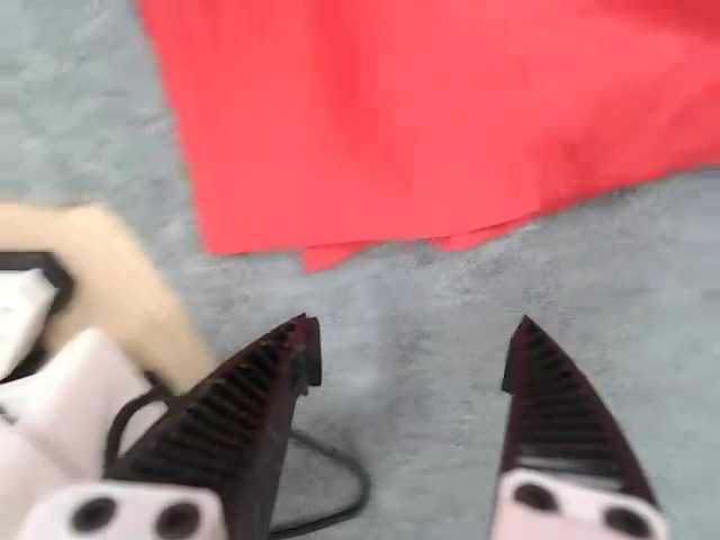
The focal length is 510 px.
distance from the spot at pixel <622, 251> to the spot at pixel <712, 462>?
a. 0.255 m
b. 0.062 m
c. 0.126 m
c
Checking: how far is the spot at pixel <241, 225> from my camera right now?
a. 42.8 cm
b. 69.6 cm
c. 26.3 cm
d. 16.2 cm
d
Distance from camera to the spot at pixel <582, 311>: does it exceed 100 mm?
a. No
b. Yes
b
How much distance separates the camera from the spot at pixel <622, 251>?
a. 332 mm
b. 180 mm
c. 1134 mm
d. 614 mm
b
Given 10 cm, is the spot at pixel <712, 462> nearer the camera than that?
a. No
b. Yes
a
